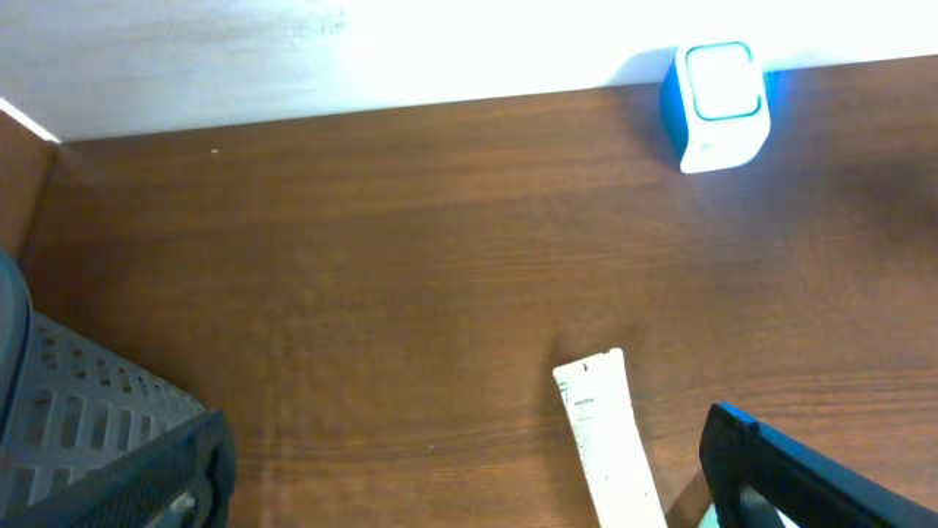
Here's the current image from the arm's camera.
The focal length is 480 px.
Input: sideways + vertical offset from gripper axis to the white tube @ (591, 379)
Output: 111 mm to the right, 217 mm down
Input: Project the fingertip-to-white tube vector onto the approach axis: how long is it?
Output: 279 mm
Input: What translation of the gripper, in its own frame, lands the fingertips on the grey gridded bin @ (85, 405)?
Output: 225 mm to the left, 123 mm down, 139 mm forward
